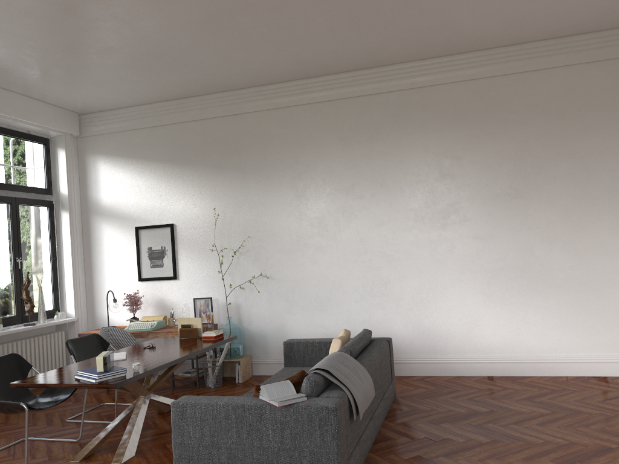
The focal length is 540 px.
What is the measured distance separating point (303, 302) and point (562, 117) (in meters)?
3.94

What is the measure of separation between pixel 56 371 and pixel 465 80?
557 cm

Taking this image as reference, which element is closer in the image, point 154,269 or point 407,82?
point 407,82

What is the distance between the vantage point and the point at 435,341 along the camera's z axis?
676cm

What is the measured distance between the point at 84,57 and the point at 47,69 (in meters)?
0.63

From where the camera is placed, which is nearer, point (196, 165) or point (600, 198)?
point (600, 198)

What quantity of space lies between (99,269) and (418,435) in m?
5.60

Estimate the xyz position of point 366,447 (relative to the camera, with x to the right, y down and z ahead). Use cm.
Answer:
(45, 162, 426)

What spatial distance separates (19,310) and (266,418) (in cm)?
524

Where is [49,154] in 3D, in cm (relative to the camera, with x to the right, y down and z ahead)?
(-392, -135, 807)

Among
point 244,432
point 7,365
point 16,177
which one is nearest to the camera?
point 244,432

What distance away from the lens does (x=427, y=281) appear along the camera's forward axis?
679 cm

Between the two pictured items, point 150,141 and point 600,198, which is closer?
point 600,198

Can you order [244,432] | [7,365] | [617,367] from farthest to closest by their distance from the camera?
[617,367]
[7,365]
[244,432]

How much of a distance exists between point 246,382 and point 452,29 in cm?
496

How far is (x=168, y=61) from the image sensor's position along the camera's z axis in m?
6.30

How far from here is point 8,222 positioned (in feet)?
24.0

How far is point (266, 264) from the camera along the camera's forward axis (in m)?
7.41

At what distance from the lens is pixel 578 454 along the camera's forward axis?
4.04 meters

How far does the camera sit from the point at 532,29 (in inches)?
237

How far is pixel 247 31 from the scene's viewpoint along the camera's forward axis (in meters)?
5.58

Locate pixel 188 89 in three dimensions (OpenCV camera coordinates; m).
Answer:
(-1.66, -2.12, 7.38)

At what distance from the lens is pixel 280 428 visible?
3604mm
